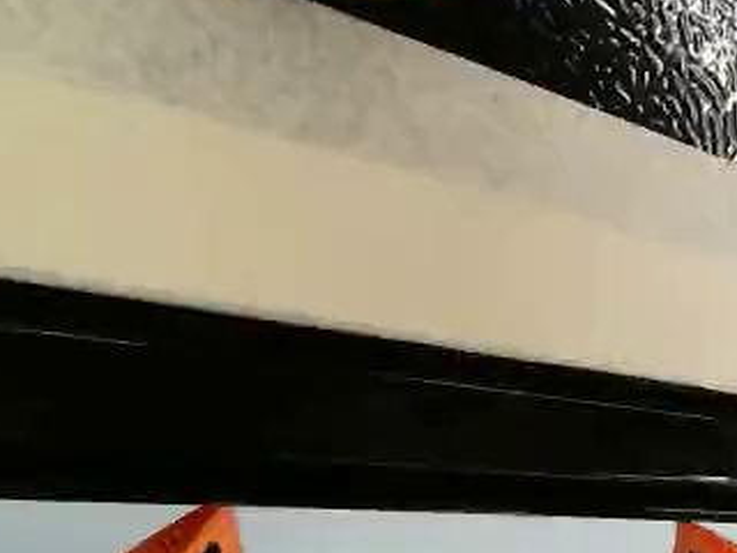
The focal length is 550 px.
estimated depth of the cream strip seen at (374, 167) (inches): 4.3
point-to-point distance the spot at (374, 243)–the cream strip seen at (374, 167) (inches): 0.5
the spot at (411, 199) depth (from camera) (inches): 4.3
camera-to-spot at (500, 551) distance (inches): 36.8
